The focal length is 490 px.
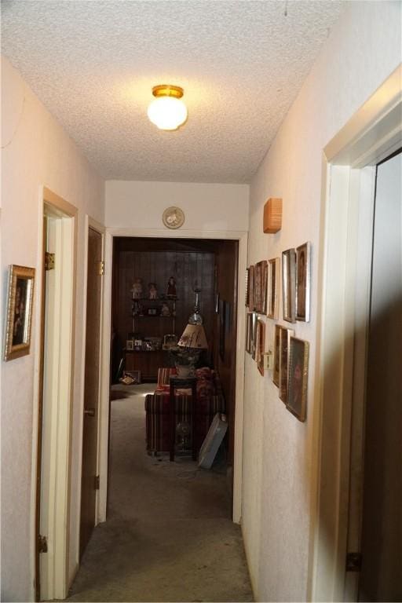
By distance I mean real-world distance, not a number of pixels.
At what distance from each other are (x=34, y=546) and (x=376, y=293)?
1761mm

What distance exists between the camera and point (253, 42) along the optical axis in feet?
5.00

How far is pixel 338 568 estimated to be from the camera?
4.64ft

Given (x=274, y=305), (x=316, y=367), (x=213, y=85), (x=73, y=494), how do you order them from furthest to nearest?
1. (x=73, y=494)
2. (x=274, y=305)
3. (x=213, y=85)
4. (x=316, y=367)

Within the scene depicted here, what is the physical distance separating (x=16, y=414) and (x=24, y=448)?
0.21m

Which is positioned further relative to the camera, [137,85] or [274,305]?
[274,305]

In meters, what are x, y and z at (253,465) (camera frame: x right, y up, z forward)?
(0.33, -1.02, 3.04)

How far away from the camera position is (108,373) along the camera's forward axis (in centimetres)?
360

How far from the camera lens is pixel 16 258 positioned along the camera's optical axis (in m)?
1.80

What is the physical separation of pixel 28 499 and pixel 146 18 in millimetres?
1852

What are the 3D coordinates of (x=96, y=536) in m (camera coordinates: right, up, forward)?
(-0.72, -1.64, 3.39)

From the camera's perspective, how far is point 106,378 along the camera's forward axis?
357cm

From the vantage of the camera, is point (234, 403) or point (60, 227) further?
point (234, 403)

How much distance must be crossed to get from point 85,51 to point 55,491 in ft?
7.01

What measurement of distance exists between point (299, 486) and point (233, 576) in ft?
5.45

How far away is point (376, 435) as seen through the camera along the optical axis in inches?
62.4

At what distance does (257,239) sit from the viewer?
304cm

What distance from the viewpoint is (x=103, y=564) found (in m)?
3.04

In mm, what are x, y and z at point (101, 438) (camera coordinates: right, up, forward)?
(-729, -1005, 3576)

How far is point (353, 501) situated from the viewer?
1.42 metres

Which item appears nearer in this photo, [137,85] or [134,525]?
[137,85]

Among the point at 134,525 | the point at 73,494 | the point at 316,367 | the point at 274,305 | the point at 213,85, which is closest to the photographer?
the point at 316,367

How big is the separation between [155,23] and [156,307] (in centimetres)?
749
